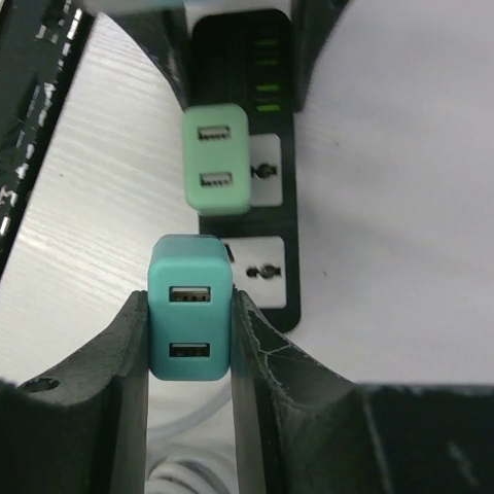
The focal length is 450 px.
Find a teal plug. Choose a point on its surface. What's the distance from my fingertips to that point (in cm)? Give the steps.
Where the fingertips would meet: at (191, 298), depth ≈ 15.0 cm
Teal plug: at (215, 124), depth ≈ 17.1 cm
Ahead = object depth - fingertip depth = 17.1 - 15.0 = 2.1 cm
Right of the fingertips ≈ 0.9 cm
Down from the fingertips ≈ -6.5 cm
Straight-line distance = √(ahead² + right² + down²) = √(2.1² + 0.9² + (-6.5)²) = 6.9 cm
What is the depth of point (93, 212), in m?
0.26
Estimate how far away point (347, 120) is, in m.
0.24
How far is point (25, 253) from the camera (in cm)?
26.1
